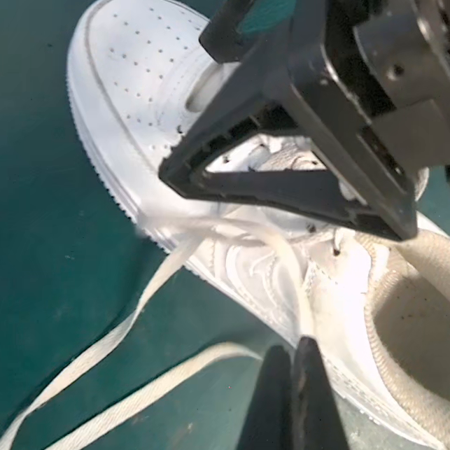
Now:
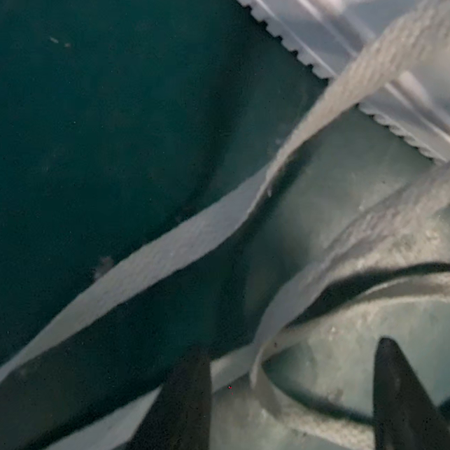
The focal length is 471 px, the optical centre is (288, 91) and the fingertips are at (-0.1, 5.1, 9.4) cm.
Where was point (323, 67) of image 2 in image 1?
[166, 249]
